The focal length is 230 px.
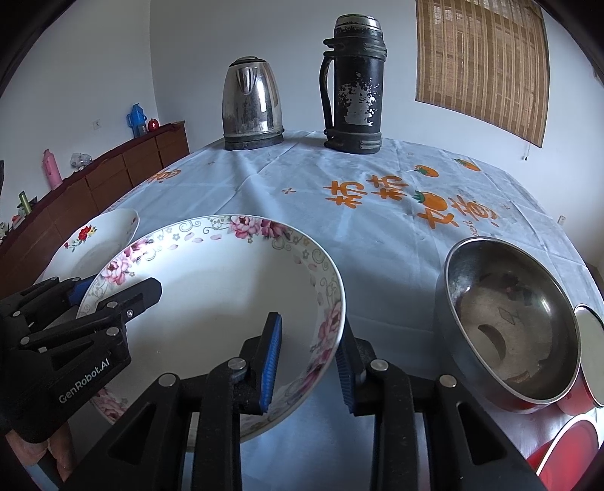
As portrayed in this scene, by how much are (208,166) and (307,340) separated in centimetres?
43.9

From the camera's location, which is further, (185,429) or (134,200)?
(134,200)

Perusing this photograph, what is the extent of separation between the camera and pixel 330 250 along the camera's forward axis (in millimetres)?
218

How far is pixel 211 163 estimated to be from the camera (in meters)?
0.446

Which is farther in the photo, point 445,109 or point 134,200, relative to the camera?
point 445,109

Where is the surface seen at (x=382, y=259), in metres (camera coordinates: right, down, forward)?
(0.073, 0.000, 0.208)

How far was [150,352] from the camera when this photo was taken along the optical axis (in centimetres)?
12.3

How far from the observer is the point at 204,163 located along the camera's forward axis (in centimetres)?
45.2

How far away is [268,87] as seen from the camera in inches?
17.37

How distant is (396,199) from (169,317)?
29.9 cm

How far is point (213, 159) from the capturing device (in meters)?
0.463

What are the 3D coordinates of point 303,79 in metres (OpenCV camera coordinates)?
(-0.008, -1.359, 1.363)

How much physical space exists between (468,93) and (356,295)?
1.881m

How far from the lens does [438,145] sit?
137.1 centimetres

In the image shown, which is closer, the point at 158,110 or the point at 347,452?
the point at 347,452

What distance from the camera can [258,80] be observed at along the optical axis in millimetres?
414

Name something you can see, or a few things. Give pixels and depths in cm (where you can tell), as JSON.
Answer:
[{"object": "sideboard", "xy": [113, 177], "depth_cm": 132.3}, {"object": "steel bowl", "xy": [506, 325]}]

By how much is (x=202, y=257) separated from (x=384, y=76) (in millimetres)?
1764
